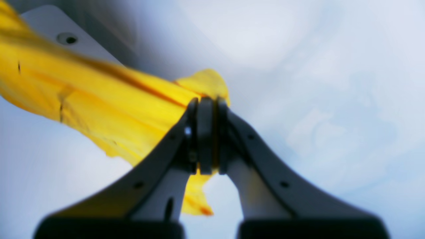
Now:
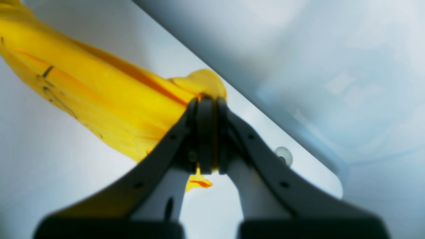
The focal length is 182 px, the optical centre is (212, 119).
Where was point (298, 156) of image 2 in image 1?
hidden
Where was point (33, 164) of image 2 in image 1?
[15, 213]
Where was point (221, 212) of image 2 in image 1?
out of view
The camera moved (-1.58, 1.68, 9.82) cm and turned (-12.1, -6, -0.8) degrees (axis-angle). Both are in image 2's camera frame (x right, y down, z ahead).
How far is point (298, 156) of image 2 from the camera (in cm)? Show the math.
Match in image 1: hidden, so can't triangulate
Depth by eye: about 59.6 cm
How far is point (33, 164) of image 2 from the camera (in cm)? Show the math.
Match in image 1: (15, 213)
Lens distortion: too large to triangulate
Depth by eye: about 41.0 cm
